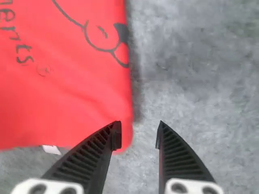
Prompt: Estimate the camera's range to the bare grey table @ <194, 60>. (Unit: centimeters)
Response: approx. 15.5 cm

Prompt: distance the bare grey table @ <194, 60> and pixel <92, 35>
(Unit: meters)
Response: approx. 0.086 m

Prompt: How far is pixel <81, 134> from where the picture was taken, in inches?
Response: approx. 6.4 in

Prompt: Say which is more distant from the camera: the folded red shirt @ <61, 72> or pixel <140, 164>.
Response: pixel <140, 164>

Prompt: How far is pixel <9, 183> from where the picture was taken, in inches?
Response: approx. 8.0 in

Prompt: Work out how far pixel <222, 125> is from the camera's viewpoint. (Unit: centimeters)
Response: approx. 16.6 cm

